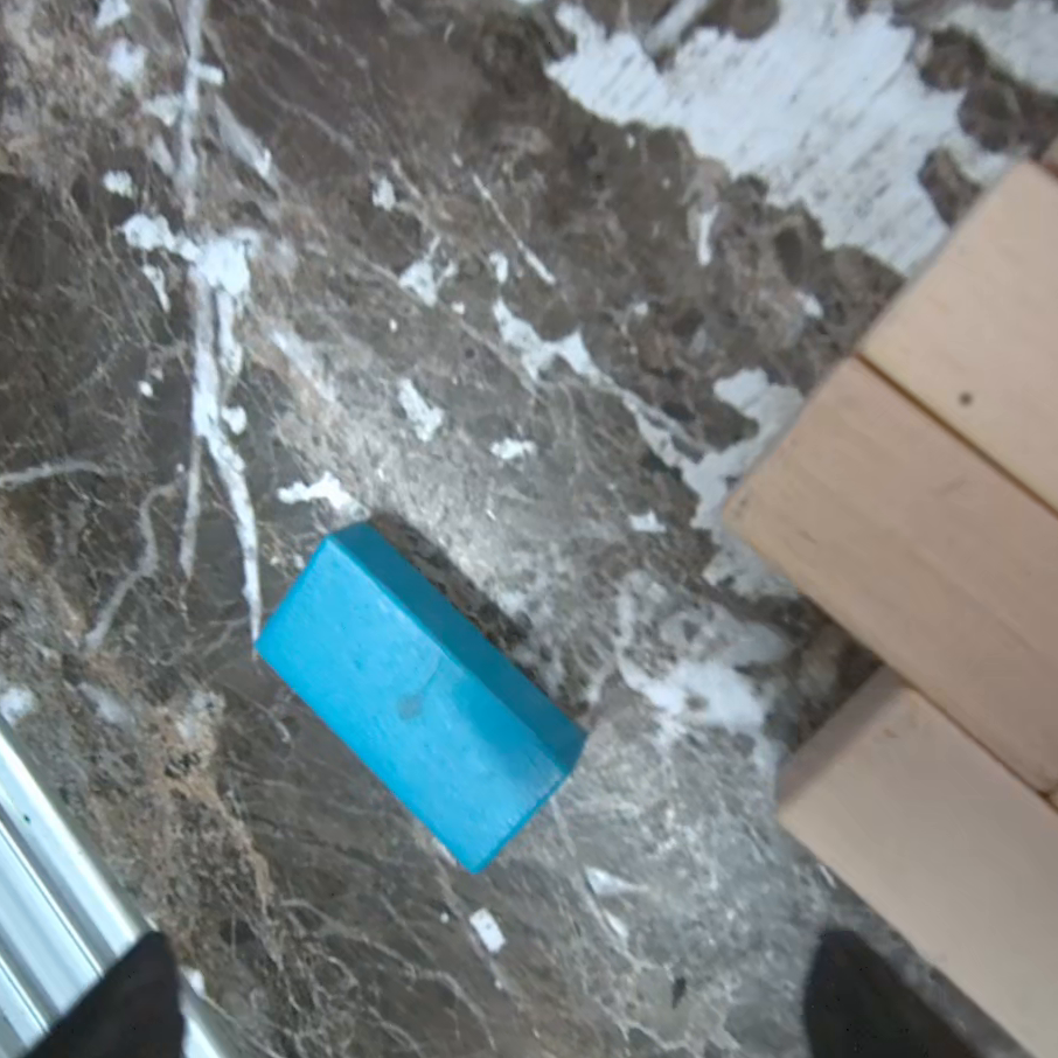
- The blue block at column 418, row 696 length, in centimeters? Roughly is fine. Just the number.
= 6
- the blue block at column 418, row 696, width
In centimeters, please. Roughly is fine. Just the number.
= 3
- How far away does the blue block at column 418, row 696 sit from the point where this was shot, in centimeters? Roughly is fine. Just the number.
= 14
